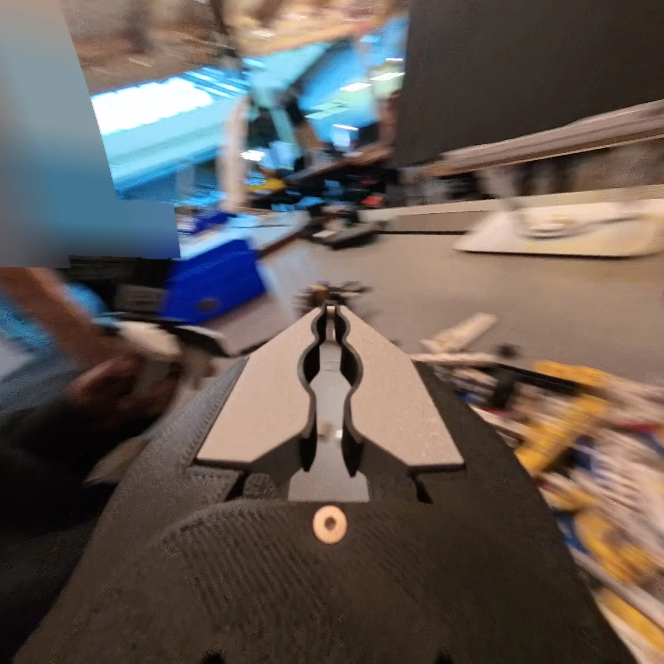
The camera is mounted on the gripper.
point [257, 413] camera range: 7.6 centimetres
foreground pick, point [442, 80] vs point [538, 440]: Point [538, 440]
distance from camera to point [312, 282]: 57.1 centimetres
